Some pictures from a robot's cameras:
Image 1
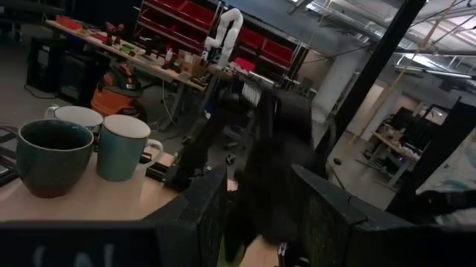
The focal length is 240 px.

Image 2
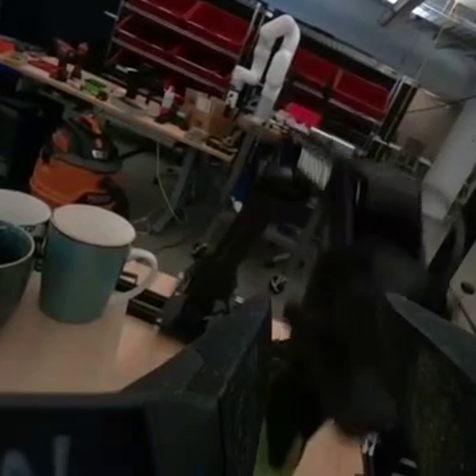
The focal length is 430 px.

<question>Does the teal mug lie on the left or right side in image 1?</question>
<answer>Left</answer>
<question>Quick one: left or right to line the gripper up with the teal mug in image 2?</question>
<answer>Left</answer>
